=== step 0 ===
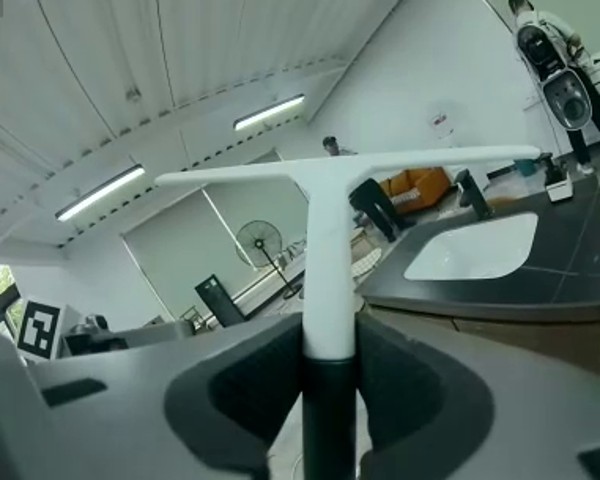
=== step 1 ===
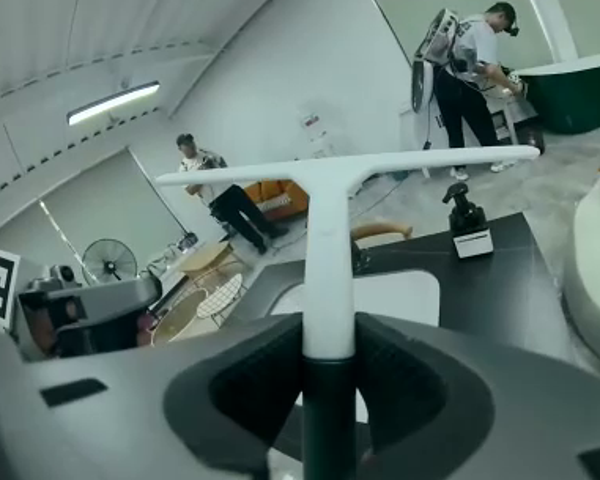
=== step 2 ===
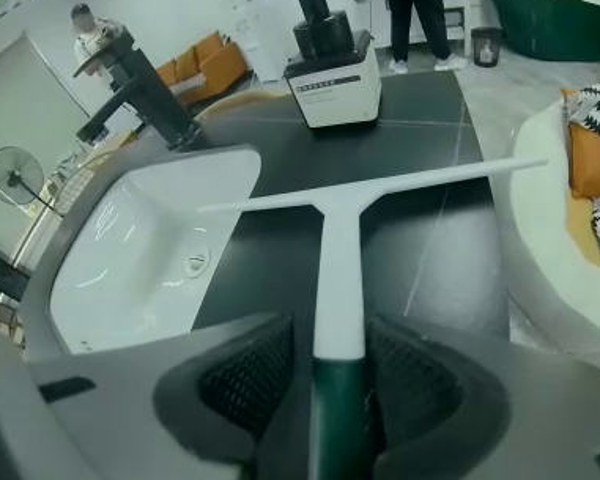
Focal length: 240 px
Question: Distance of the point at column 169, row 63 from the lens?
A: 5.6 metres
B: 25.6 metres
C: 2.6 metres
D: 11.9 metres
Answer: C

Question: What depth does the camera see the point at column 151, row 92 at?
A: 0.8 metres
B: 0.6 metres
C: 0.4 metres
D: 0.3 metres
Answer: D

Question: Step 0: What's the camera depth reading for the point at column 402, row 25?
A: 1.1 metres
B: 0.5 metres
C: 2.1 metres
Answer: C

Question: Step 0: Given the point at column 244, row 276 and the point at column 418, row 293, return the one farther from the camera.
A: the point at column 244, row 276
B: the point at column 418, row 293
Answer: A

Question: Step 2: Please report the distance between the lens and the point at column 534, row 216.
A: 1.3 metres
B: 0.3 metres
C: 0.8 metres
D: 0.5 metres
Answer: D

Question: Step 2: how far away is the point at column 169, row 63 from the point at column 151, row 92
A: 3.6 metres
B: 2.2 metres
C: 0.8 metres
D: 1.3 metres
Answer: A

